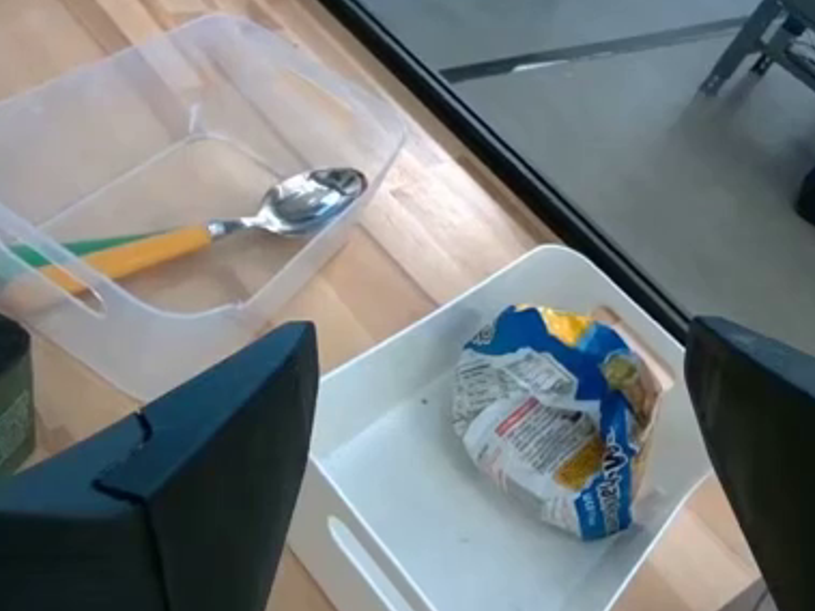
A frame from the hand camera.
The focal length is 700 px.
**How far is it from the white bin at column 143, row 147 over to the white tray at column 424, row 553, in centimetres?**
27.8 cm

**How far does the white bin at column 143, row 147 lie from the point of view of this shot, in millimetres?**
413 mm

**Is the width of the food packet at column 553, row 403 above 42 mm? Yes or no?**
yes

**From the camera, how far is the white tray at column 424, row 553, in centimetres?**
32.1 cm

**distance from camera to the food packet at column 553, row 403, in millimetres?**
310 mm

